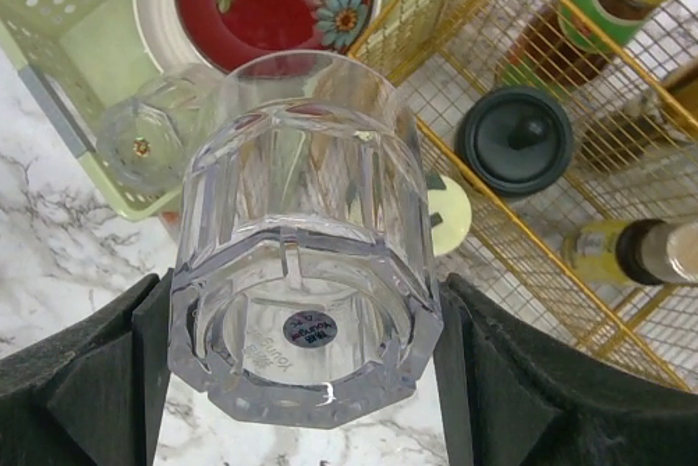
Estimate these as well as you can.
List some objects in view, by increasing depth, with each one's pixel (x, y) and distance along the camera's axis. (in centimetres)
clear drinking glass: [305, 288]; 11.9 cm
black round lid jar: [518, 140]; 29.1 cm
clear drinking glass: [148, 140]; 36.6 cm

